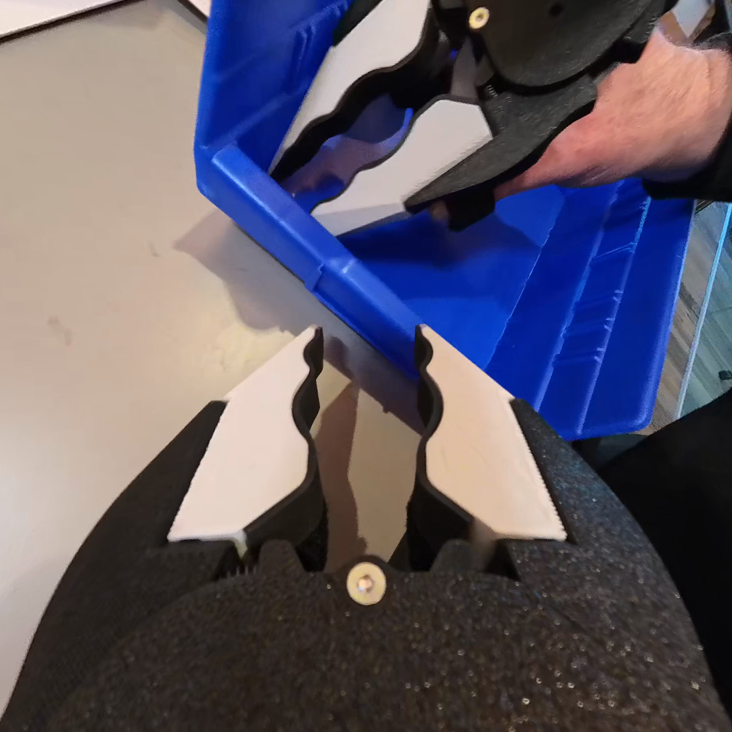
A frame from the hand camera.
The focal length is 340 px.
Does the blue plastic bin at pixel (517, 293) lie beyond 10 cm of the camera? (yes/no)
yes
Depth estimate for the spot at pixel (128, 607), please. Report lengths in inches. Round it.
2 in
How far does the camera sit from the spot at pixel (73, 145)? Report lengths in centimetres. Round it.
16 cm
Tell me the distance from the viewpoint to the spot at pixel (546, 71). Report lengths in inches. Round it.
4 in
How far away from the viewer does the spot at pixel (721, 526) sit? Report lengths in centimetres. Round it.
18 cm
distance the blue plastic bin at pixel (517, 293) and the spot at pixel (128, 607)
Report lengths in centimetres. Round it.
29 cm
